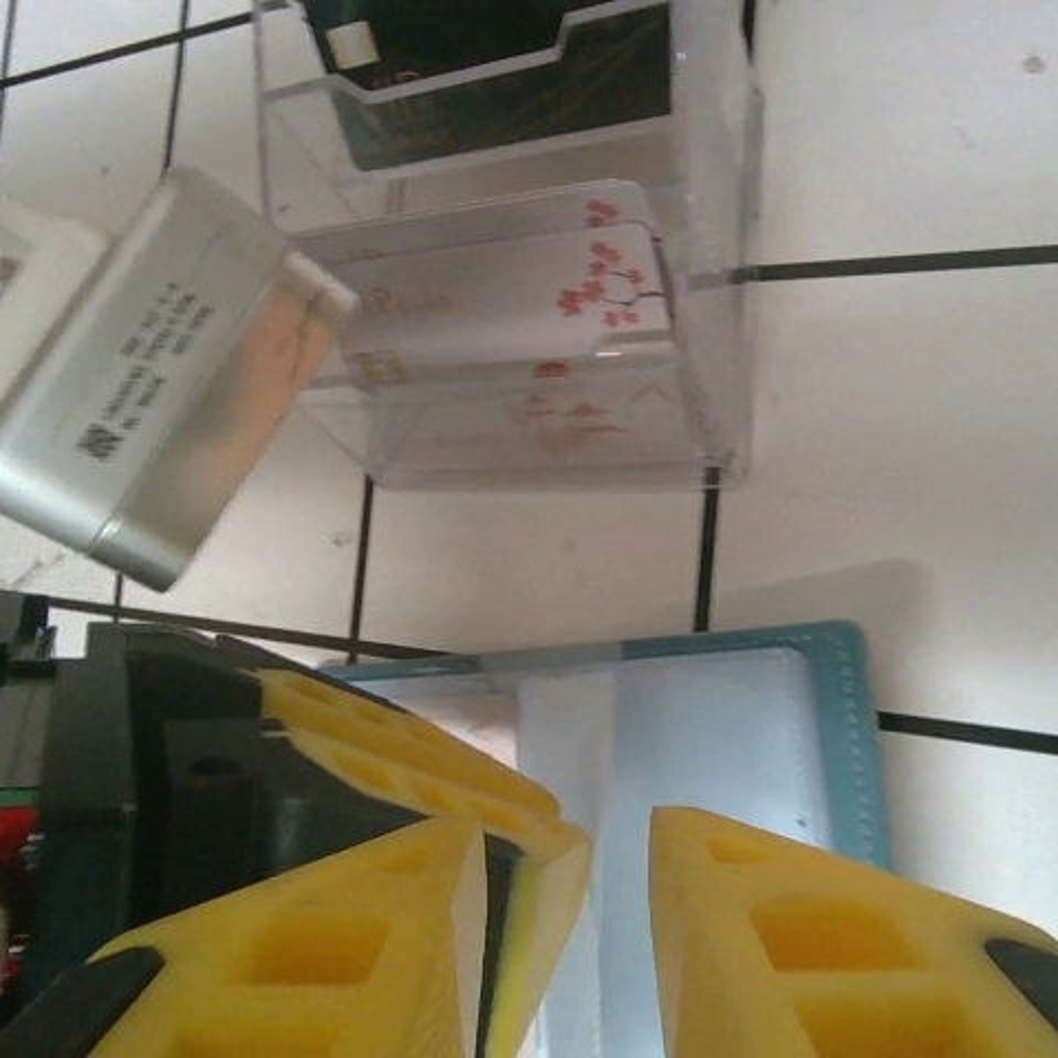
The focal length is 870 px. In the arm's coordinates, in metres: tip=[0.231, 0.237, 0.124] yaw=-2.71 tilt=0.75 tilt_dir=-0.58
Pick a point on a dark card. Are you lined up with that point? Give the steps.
Dark card: pixel (525, 106)
Spot straight below the gripper: (776, 762)
Gap right in the picture ≈ -0.039 m
Gap up in the picture ≈ 0.141 m
Picture right, in the arm's axes = (cos(yaw), sin(yaw)) = (cos(-2.71), sin(-2.71)) = (-0.908, -0.418)
Picture up, in the arm's axes = (-sin(yaw), cos(yaw)) = (0.418, -0.908)
Move = gap right * picture right + gap up * picture up = -0.039 * (-0.908, -0.418) + 0.141 * (0.418, -0.908) = (0.094, -0.112) m
Target = tip + move = (0.231, 0.237) + (0.094, -0.112) = (0.325, 0.125) m
Length of the move = sqrt(0.094^2 + (-0.112)^2) = 0.146 m
Lined up (within 0.02 m)? 0.146 >= 0.02, so no
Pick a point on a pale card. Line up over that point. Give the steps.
Pale card: pixel (503, 300)
Spot straight below the gripper: (776, 762)
Gap right in the picture ≈ -0.046 m
Gap up in the picture ≈ 0.101 m
Picture right, in the arm's axes = (cos(yaw), sin(yaw)) = (cos(-2.71), sin(-2.71)) = (-0.908, -0.418)
Picture up, in the arm's axes = (-sin(yaw), cos(yaw)) = (0.418, -0.908)
Move = gap right * picture right + gap up * picture up = -0.046 * (-0.908, -0.418) + 0.101 * (0.418, -0.908) = (0.084, -0.072) m
Target = tip + move = (0.231, 0.237) + (0.084, -0.072) = (0.315, 0.165) m
Length of the move = sqrt(0.084^2 + (-0.072)^2) = 0.111 m
Lined up before moving (within 0.02 m)? 0.111 >= 0.02, so no
